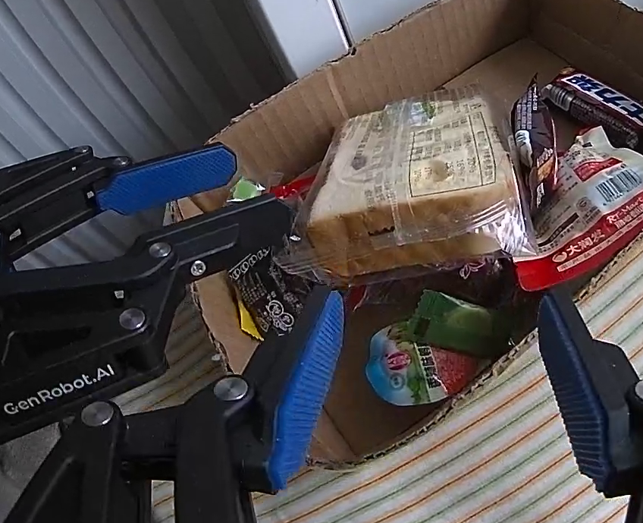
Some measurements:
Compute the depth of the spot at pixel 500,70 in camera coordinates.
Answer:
27.2 cm
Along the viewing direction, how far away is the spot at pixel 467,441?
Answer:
19.2 cm
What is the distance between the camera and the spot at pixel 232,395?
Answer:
8.4 cm
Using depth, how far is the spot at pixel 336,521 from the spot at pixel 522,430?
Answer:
9.5 cm
